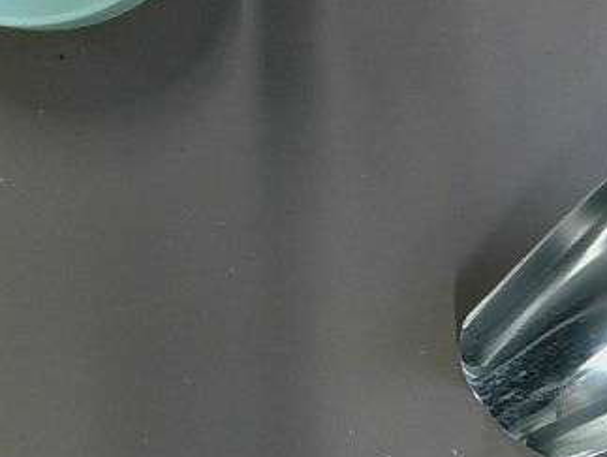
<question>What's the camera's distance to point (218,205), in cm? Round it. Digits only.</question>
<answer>37</answer>
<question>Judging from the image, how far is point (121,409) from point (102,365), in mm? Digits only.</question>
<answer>20</answer>
